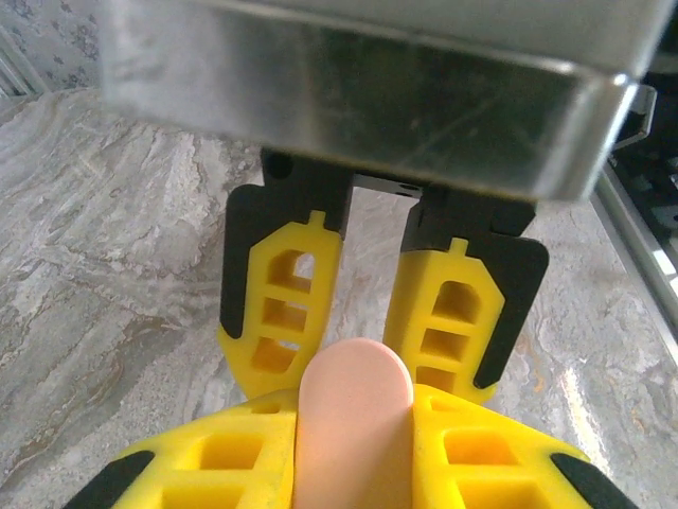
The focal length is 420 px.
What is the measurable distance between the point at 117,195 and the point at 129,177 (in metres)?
0.026

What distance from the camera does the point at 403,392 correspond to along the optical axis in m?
0.075

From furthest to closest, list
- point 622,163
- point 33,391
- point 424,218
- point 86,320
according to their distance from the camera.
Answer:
point 622,163 > point 86,320 > point 33,391 > point 424,218

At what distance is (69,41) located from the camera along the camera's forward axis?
602mm

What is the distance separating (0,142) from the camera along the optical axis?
51.3cm

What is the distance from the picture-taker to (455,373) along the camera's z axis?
101 mm

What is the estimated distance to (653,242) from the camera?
0.997 feet

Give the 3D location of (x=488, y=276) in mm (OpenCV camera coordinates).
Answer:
(32, 5, 92)

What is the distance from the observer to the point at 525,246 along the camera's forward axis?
89mm

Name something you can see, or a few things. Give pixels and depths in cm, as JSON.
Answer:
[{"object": "pink lid", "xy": [355, 408], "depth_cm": 7.4}]

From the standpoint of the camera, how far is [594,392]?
0.243 meters

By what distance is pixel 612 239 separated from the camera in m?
0.311

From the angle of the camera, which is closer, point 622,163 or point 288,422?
point 288,422

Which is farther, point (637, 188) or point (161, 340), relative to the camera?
point (637, 188)

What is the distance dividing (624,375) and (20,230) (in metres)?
0.518

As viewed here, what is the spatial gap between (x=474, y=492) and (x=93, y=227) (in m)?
0.425

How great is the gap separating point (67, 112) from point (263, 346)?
59.0 cm

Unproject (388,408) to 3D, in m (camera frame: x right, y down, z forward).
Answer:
(0.008, 0.027, 0.074)
